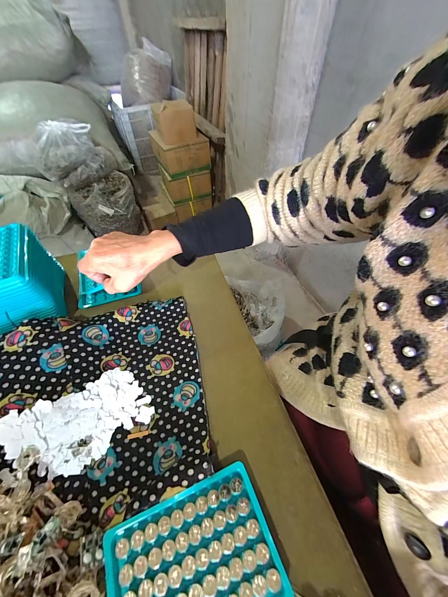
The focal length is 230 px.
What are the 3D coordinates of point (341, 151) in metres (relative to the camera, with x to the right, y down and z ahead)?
(0.118, -0.147, 0.231)

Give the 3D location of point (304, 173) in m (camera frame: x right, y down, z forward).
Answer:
(0.098, -0.152, 0.281)

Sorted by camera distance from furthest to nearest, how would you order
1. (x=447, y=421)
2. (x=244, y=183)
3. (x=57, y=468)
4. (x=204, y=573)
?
(x=244, y=183) > (x=57, y=468) > (x=204, y=573) > (x=447, y=421)

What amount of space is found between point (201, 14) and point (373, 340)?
212.9 cm

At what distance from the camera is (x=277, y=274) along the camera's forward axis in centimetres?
137.6

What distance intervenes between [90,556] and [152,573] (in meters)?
0.05

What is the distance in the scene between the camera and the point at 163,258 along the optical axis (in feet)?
1.06

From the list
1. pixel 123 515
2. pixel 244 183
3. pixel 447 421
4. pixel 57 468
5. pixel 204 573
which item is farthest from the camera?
pixel 244 183

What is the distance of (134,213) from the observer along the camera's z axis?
1494 millimetres

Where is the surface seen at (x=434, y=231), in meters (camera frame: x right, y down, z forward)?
(0.152, -0.048, 0.166)

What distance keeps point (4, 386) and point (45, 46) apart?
2.57 metres

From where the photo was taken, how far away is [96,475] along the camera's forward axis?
231 mm

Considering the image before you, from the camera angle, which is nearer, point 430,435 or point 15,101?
point 430,435

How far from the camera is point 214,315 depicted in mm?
364

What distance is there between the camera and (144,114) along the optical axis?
2.01 metres

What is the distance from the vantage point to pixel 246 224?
347mm

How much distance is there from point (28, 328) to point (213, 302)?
243 millimetres

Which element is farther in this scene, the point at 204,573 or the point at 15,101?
the point at 15,101

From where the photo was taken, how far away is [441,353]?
158mm

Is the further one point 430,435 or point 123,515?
point 123,515

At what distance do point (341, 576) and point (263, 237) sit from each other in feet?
1.26

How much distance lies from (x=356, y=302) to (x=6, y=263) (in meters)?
0.45

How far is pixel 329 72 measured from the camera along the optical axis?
2.672ft
